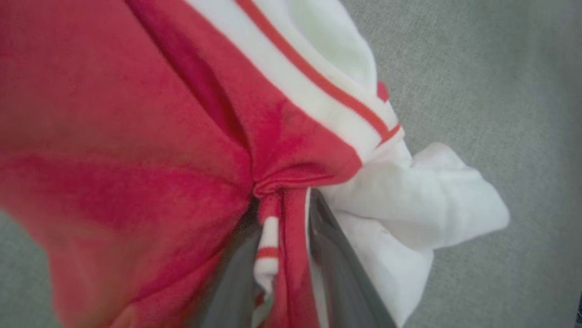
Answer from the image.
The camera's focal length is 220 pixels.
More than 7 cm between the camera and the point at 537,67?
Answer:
Yes
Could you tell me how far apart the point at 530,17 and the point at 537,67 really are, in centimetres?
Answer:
3.6 cm
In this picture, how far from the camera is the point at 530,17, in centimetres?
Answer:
13.1 cm
